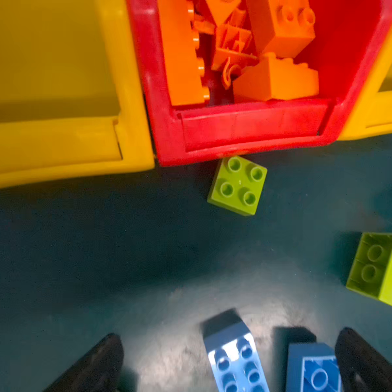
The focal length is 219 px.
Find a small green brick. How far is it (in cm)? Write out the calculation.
Position in the image: (237, 184)
Edges: (215, 177), (261, 193)
Apparent size = √((261 - 215)² + (193 - 177)²) = 49 px
Real size ≈ 3.4 cm
Depth = focal length × real size / apparent size = 219 × 3.4 / 49 = 15.2 cm
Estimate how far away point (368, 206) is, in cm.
19.5
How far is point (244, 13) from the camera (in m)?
0.13
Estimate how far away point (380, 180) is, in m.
0.20
